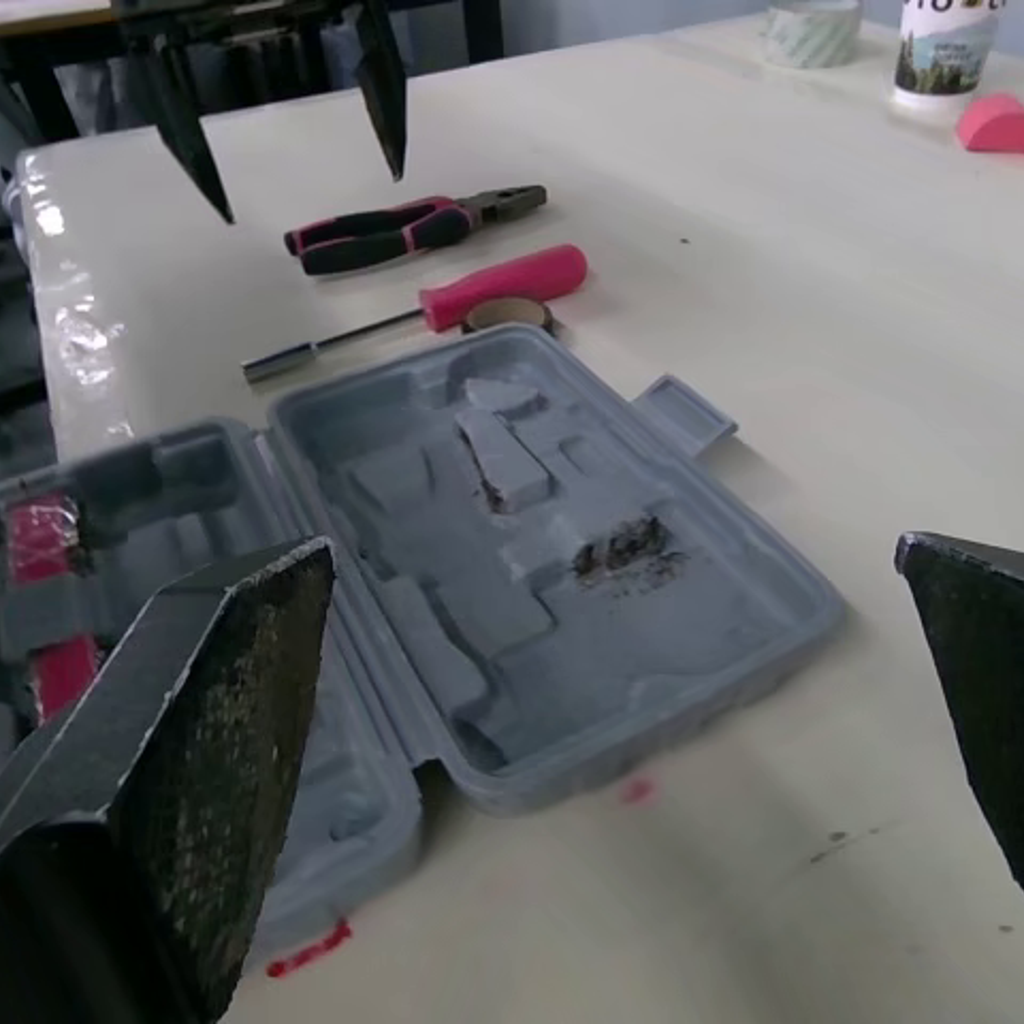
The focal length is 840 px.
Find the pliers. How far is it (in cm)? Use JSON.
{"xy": [359, 240], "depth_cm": 44.9}
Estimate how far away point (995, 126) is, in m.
0.506
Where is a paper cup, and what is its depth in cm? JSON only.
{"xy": [948, 33], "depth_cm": 54.4}
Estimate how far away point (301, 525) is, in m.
0.279
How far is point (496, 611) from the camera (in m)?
0.254
